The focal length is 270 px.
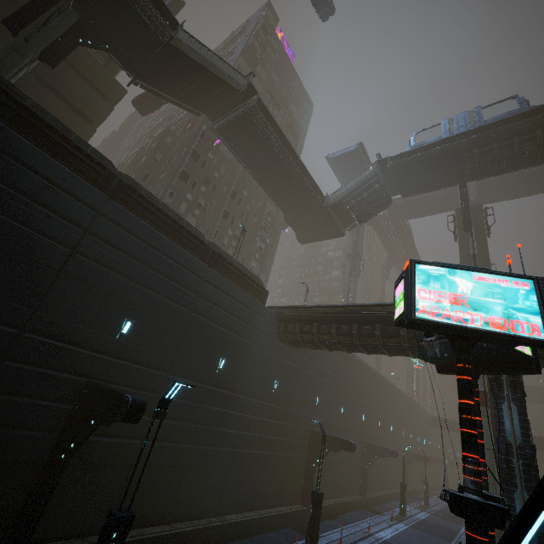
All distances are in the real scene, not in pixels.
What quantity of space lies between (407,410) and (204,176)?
163 ft

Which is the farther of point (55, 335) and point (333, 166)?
point (333, 166)

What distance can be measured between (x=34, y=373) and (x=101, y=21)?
19.3 meters

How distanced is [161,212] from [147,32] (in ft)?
36.9

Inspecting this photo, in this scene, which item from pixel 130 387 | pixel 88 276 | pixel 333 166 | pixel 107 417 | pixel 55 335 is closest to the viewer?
pixel 107 417

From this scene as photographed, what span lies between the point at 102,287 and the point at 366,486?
32.3m

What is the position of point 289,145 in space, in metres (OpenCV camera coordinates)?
(1.60, -11.57, 24.92)

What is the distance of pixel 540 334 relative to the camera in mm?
5309

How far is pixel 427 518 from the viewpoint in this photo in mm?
26297

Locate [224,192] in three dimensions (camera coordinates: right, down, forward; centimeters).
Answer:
(-547, -922, 3156)

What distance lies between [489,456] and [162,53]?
108 feet

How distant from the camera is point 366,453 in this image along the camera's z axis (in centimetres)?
2942

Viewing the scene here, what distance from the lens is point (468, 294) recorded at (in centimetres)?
582

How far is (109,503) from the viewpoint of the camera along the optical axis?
423 inches

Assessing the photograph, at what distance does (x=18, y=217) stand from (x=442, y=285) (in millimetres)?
13023

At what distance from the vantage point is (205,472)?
563 inches

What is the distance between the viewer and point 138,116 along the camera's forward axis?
66938 millimetres

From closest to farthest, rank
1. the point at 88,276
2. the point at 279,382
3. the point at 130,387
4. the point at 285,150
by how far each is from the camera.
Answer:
the point at 88,276, the point at 130,387, the point at 279,382, the point at 285,150

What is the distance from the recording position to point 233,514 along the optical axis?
15.3 m

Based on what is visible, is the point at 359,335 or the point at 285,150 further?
the point at 285,150

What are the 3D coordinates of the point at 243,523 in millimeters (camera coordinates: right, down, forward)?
(-1520, 13411, 14523)

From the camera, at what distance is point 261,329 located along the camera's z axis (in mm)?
18672
